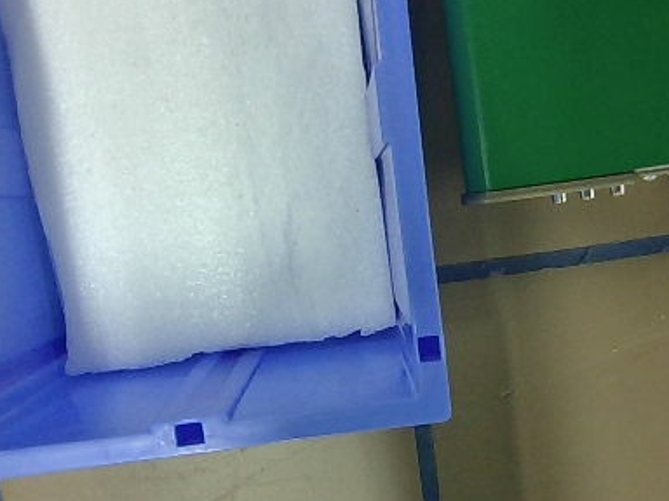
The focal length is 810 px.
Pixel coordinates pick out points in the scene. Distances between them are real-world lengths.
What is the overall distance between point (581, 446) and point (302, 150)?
231 millimetres

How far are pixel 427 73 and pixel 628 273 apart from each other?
0.519 ft

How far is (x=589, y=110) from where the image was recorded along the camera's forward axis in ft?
1.196

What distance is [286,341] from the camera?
1.354 ft

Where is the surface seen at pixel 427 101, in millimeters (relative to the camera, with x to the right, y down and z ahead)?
(50, -80, 436)

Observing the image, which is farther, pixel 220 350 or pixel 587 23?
pixel 220 350

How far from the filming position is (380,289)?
41.0 centimetres

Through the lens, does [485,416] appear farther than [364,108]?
Yes

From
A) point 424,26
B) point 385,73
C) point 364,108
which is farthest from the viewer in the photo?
point 424,26

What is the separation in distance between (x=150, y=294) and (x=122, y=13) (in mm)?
136

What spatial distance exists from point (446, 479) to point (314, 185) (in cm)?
18.6

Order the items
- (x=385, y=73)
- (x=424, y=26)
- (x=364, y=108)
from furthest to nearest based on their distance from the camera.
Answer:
(x=424, y=26) → (x=364, y=108) → (x=385, y=73)

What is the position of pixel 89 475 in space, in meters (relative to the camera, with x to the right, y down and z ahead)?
(-0.135, 0.125, 0.458)

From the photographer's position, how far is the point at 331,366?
37.6 centimetres

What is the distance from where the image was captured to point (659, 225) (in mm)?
441

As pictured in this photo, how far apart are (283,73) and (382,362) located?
0.490ft

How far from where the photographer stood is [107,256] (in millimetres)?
411

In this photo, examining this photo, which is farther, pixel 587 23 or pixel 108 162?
pixel 108 162

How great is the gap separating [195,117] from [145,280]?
0.084 metres

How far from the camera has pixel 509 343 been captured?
0.448m

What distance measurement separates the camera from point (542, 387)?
449mm

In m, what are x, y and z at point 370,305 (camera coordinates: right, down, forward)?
(0.018, 0.028, 0.411)

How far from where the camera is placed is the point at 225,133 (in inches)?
16.04
